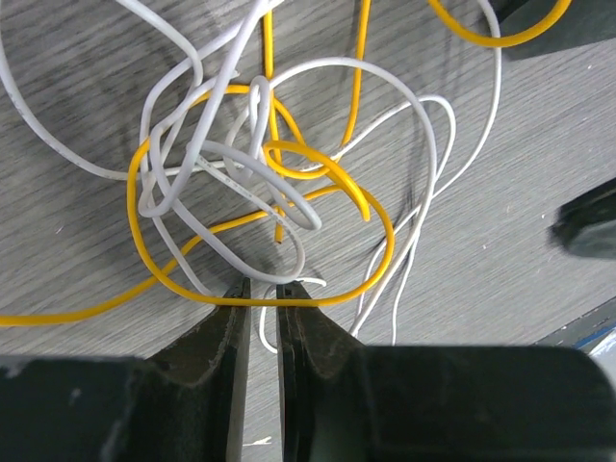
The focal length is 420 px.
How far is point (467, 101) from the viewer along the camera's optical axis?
141mm

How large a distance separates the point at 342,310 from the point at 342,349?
111 millimetres

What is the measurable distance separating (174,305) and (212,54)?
0.085 metres

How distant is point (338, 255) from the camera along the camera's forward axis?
164 millimetres

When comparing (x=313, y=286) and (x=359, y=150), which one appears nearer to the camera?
(x=359, y=150)

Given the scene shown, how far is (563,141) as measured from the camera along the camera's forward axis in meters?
0.181

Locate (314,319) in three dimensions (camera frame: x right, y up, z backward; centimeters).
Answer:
(0.1, -2.1, -10.0)

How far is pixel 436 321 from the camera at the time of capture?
9.50 inches

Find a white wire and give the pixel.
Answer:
(226, 159)

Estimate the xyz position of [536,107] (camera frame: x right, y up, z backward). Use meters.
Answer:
(0.084, 0.046, -0.159)

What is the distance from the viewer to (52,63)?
0.268ft

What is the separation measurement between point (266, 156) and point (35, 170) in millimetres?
56

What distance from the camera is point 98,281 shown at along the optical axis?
12.1cm

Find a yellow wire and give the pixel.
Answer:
(349,189)

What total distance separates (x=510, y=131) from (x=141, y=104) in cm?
13.3

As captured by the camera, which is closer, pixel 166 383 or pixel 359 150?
pixel 166 383

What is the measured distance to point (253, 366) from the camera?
0.189 meters

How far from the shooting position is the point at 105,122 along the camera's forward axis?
0.308ft
